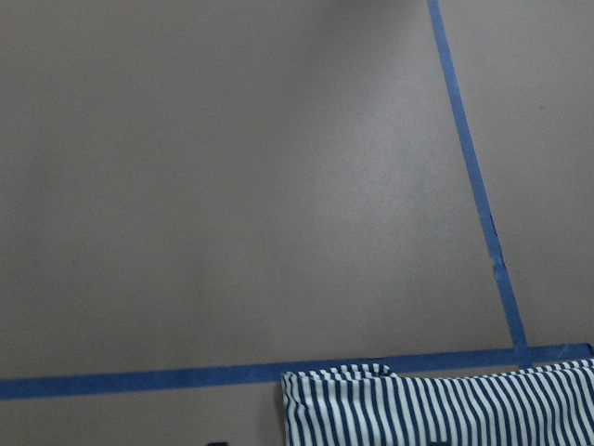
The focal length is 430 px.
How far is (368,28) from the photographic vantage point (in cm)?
34.9

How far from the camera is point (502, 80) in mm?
347

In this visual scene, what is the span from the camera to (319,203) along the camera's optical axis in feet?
0.926

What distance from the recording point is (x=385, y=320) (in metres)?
0.259

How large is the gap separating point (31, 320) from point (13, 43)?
19.6cm

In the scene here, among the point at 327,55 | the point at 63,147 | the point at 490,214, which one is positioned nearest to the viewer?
the point at 63,147

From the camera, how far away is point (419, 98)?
1.075 ft

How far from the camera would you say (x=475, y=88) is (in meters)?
0.339

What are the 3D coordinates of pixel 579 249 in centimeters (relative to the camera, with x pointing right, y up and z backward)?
(19.4, -1.6, -29.6)

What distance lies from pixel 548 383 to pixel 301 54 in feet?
0.907

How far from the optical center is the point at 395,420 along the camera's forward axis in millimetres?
234

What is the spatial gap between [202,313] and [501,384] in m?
0.177

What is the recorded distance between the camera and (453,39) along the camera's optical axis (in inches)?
14.04

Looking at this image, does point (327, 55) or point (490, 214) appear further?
point (327, 55)

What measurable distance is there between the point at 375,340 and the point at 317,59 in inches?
8.27

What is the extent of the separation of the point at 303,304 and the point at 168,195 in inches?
4.26

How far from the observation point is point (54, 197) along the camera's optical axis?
0.854 ft

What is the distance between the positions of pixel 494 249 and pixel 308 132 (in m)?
0.148

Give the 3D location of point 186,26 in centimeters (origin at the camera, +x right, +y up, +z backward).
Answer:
(-8.4, 14.9, -32.4)

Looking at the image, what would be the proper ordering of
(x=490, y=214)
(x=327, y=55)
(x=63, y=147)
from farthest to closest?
1. (x=327, y=55)
2. (x=490, y=214)
3. (x=63, y=147)

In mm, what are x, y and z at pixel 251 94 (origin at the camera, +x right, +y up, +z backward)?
(-33, 94, -309)

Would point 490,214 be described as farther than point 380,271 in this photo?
Yes

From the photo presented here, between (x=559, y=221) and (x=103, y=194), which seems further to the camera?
(x=559, y=221)
